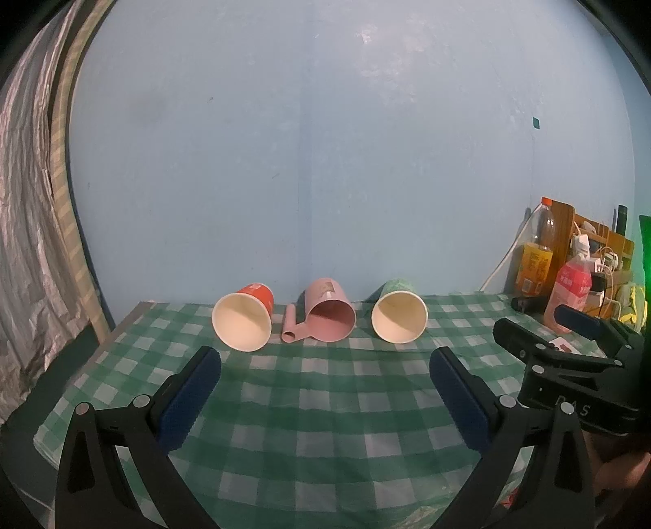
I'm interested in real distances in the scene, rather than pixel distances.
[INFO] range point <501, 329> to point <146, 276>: 57 centimetres.
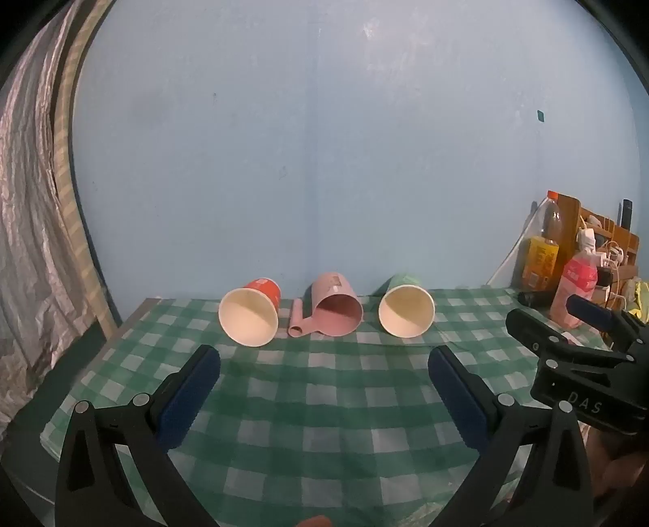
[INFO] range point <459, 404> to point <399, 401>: 22 centimetres.
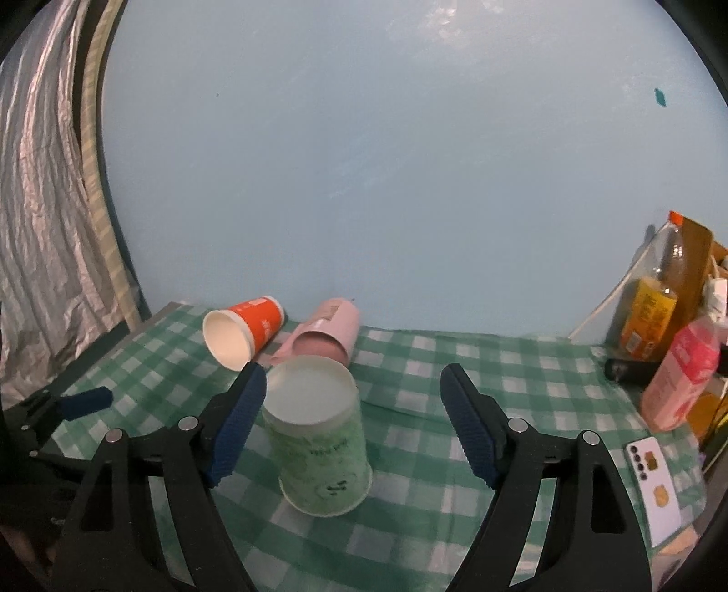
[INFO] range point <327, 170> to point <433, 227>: 16 centimetres.
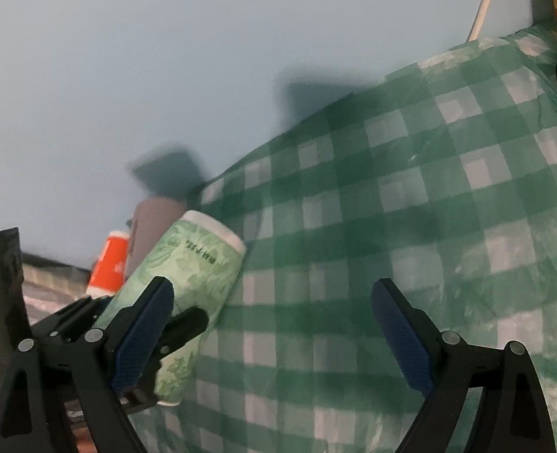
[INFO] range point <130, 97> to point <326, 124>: 19 centimetres.
